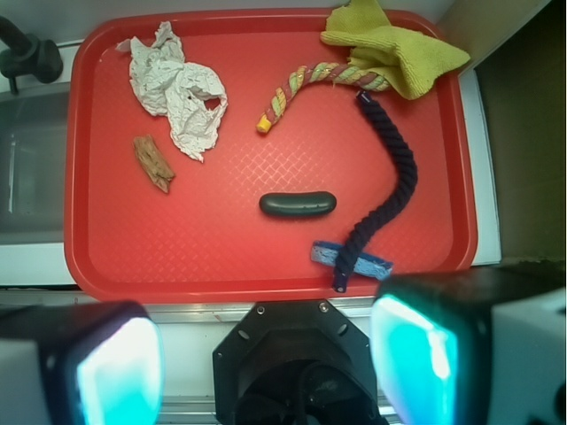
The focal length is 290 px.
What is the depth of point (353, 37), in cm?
29.0
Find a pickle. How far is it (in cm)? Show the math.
Location: (299, 204)
Opposite edges: (260, 206), (336, 203)
Span in the image = √((336 - 260)² + (206 - 203)²) = 76 px
True span ≈ 7.4 cm
Distance = focal length × true span / span in the image = 290 × 7.4 / 76 = 28.2 cm
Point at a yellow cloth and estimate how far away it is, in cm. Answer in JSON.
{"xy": [399, 49], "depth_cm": 27.1}
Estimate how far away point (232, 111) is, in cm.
30.9
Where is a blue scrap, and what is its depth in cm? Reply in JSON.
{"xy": [327, 255], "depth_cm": 27.8}
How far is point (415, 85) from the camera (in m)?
0.28
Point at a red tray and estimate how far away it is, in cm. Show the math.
Location: (106, 266)
Opposite edges: (67, 159), (386, 153)
Span in the image = √((386 - 67)² + (159 - 153)²) = 319 px
True span ≈ 32.9 cm
Distance = focal length × true span / span in the image = 290 × 32.9 / 319 = 29.9 cm
